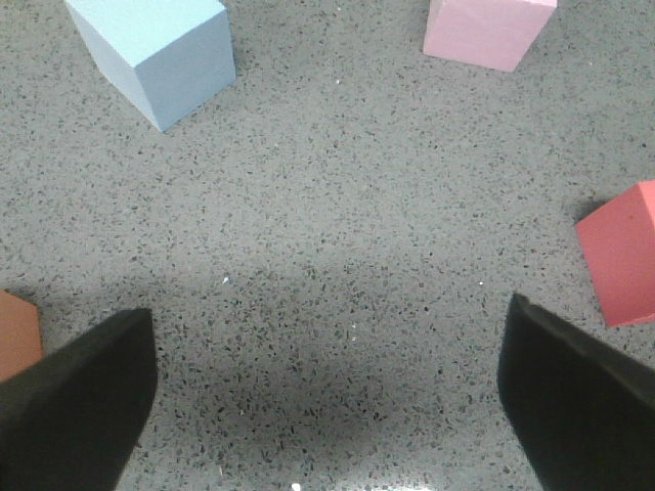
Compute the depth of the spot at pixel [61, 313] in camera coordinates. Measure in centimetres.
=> Roughly 26.0 cm.
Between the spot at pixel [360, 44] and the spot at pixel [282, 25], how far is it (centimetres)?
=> Best guess: 5.4 cm.
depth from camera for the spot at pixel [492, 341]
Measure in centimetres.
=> Roughly 27.3 cm from the viewpoint.
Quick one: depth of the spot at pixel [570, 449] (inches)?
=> It's about 3.1 in away.
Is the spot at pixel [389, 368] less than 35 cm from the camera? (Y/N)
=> Y.
